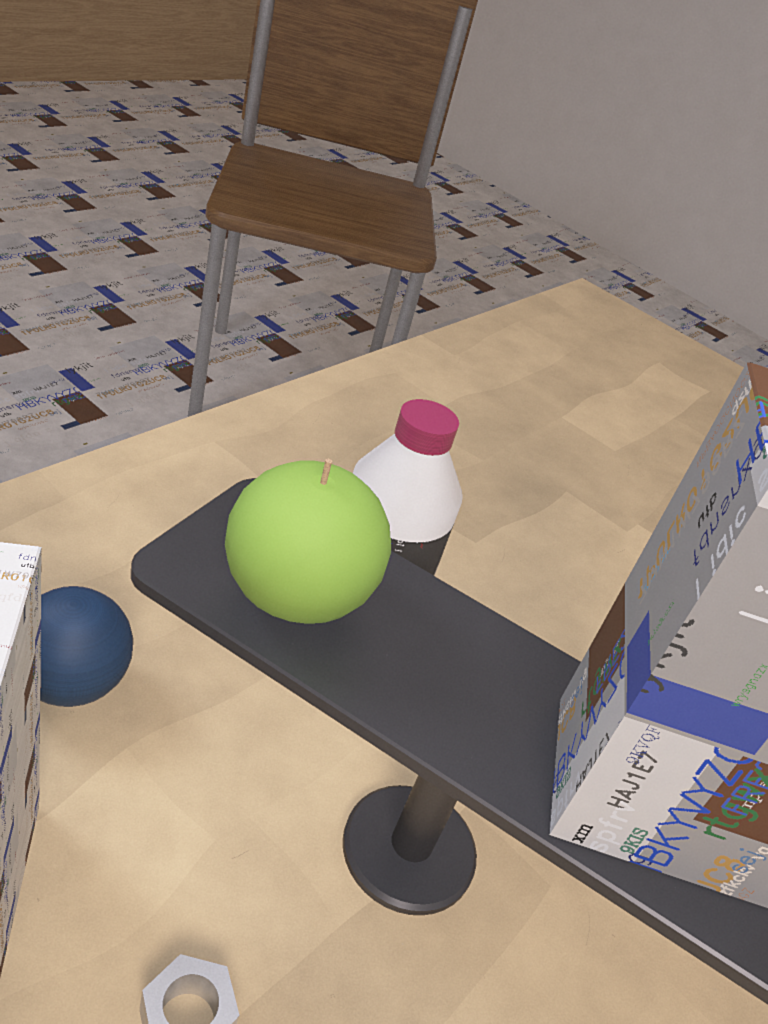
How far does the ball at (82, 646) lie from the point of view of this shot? Roughly 41.5 centimetres
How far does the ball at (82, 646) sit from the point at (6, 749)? Roughly 12.6 centimetres
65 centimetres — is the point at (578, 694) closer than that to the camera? Yes
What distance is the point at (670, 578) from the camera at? Roughly 27.4 centimetres
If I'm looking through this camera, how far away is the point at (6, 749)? Roughly 29.1 centimetres
